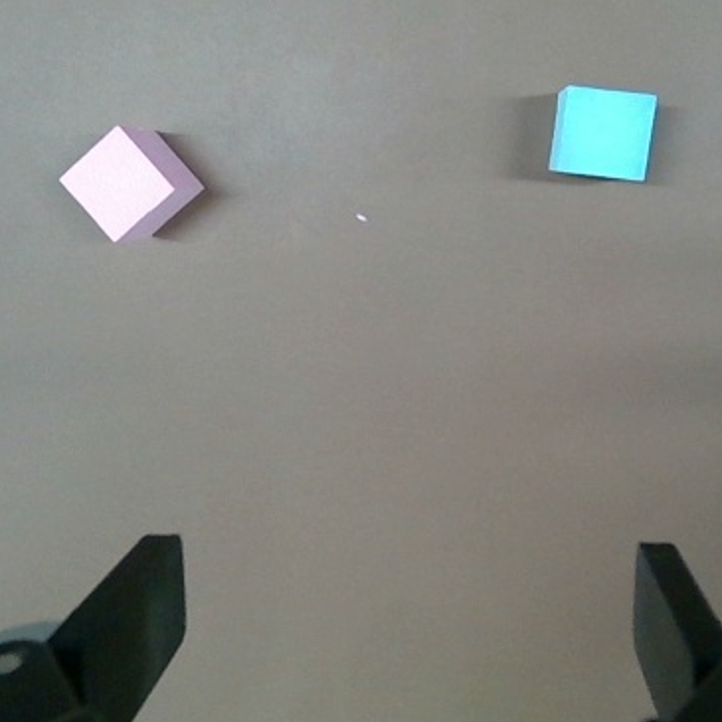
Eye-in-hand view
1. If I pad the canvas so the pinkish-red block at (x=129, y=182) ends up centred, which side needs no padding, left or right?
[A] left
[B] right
B
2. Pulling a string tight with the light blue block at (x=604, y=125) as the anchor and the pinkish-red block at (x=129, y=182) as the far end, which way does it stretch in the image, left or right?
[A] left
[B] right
A
